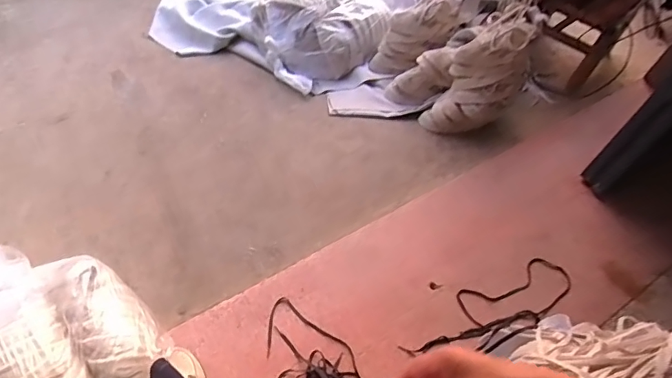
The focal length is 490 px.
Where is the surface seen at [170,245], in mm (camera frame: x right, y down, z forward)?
(-385, 132, 1084)

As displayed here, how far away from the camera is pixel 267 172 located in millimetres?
1315

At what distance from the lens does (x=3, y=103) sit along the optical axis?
134.7cm

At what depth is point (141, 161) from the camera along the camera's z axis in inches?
49.62

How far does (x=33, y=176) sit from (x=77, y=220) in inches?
8.19

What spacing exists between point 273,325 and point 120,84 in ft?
3.109

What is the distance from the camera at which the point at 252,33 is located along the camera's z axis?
5.467 ft

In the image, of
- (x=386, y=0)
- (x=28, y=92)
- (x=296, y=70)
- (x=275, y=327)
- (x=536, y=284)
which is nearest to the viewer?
(x=275, y=327)

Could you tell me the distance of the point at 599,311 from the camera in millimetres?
1261

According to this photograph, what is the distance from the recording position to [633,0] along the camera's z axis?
1871mm

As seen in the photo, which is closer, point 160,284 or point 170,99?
point 160,284

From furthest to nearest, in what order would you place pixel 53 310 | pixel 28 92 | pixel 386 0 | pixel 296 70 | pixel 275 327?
pixel 386 0 > pixel 296 70 > pixel 28 92 > pixel 275 327 > pixel 53 310

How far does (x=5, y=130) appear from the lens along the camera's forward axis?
126.5 cm

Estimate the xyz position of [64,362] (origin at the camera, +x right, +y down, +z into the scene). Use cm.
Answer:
(-44.3, 28.3, 72.2)

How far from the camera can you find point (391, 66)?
5.783 ft

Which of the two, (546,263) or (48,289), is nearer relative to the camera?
(48,289)

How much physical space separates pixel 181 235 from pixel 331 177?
0.457 meters

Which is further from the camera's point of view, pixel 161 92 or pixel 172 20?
pixel 172 20

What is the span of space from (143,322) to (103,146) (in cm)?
63.8

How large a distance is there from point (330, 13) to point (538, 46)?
791 millimetres

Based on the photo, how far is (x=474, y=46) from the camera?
151.8 cm

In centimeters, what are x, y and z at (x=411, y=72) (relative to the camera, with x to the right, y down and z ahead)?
(23.3, -36.9, 163.8)

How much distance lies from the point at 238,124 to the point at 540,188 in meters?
0.865
